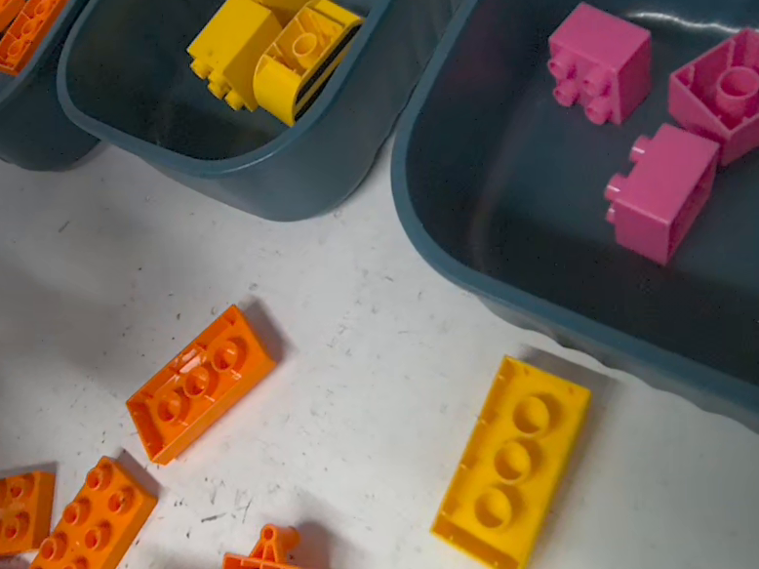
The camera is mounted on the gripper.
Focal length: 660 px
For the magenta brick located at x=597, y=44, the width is 41 millimetres.
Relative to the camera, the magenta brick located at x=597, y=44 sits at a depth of 246 millimetres.
